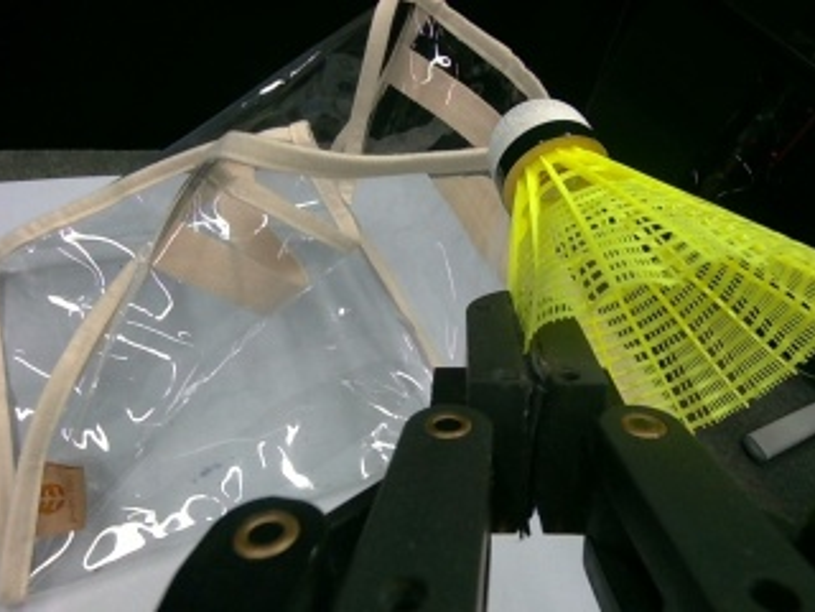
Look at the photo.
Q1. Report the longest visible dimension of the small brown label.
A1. The estimated length of the small brown label is 1.2 inches.

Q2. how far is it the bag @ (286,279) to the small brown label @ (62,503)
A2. The estimated distance from the small brown label @ (62,503) to the bag @ (286,279) is 5.7 inches.

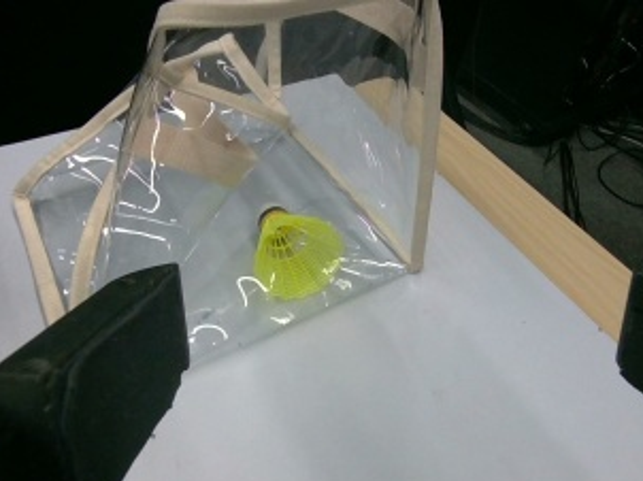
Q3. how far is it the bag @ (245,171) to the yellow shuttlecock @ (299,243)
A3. The estimated distance from the yellow shuttlecock @ (299,243) to the bag @ (245,171) is 2.5 inches.

